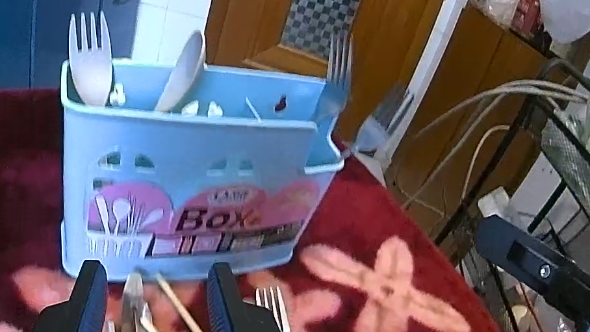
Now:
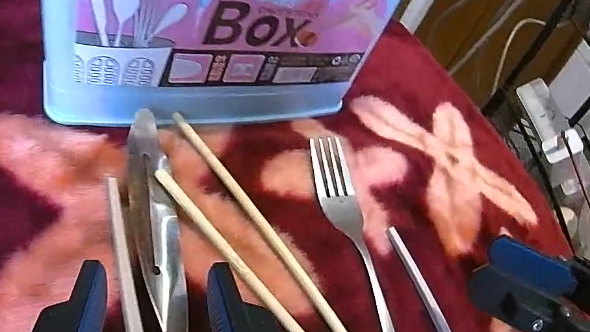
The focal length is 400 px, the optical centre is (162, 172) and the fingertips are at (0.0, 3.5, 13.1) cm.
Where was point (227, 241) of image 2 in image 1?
out of view
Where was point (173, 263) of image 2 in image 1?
out of view
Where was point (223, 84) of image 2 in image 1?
[192, 254]
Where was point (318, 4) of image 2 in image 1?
[258, 202]
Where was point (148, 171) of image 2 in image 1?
[135, 318]
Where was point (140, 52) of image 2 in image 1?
[131, 237]
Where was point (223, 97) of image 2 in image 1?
[193, 261]
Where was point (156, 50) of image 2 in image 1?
[142, 236]
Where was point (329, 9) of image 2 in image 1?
[268, 202]
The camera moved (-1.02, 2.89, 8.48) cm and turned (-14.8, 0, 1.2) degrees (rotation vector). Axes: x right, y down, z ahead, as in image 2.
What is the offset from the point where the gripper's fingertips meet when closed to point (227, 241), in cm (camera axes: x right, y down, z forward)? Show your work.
Match in image 1: out of view, so can't triangulate
Depth ≈ 16.8 cm
Right of the camera = (x - centre x) × depth / focal length = (227 - 162) × 16.8 / 400 = 2.7 cm
Down from the camera = (y - centre y) × depth / focal length = (241 - 172) × 16.8 / 400 = 2.9 cm
Offset = (right, down, depth) - fingertips = (2.7, 2.9, 16.8) - (0.0, 3.5, 13.1) = (2.7, -0.6, 3.7) cm
Is that point where the fingertips would close? no
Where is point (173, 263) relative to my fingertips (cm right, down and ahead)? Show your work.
Match in image 1: out of view, so can't triangulate
Depth ≈ 15.7 cm
Right of the camera = (x - centre x) × depth / focal length = (173 - 162) × 15.7 / 400 = 0.4 cm
Down from the camera = (y - centre y) × depth / focal length = (263 - 172) × 15.7 / 400 = 3.6 cm
Offset = (right, down, depth) - fingertips = (0.4, 3.6, 15.7) - (0.0, 3.5, 13.1) = (0.4, 0.1, 2.6) cm
Is that point where the fingertips would close? no
